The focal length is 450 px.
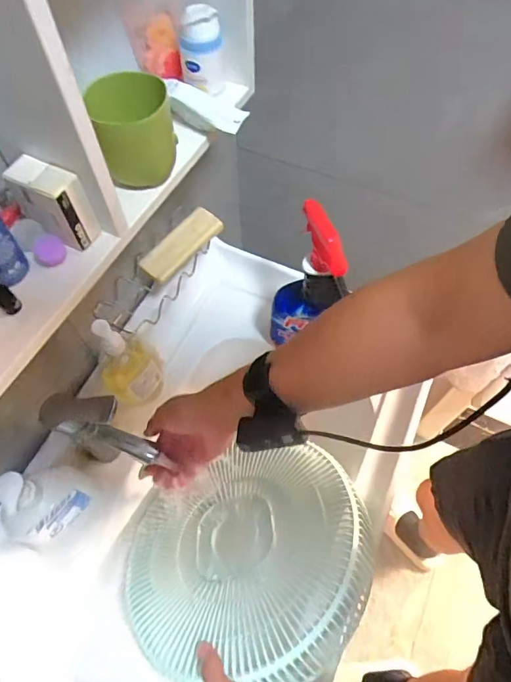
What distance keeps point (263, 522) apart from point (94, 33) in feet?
2.160

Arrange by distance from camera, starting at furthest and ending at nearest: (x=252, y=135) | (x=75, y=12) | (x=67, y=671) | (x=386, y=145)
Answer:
1. (x=252, y=135)
2. (x=386, y=145)
3. (x=67, y=671)
4. (x=75, y=12)

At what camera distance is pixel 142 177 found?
0.449 metres

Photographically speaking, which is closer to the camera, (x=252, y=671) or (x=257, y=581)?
(x=252, y=671)

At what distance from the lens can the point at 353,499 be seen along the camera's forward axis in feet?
1.904

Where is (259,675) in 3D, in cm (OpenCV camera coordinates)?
(0.4, 35.2, 47.6)

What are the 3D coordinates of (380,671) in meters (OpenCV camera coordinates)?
(0.333, 0.877, 1.202)

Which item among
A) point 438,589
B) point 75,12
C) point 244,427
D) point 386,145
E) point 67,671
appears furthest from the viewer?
point 438,589

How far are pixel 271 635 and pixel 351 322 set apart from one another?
360 millimetres

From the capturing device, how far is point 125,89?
421mm

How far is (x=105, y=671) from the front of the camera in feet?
2.094

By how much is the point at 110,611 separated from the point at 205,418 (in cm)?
40.1

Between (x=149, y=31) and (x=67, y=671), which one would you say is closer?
(x=149, y=31)

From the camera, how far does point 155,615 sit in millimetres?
572

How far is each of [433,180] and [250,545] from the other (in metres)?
0.646

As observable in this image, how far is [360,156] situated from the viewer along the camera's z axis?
0.759 metres

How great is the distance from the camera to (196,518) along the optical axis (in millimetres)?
644

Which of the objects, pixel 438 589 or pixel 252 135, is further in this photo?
pixel 438 589

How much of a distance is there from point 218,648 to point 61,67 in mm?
567

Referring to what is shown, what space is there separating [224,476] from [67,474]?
0.214 m

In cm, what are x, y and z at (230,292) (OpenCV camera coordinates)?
(-4.6, -9.2, 85.0)

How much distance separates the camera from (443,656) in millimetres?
1187

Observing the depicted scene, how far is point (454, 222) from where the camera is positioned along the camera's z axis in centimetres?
82.4
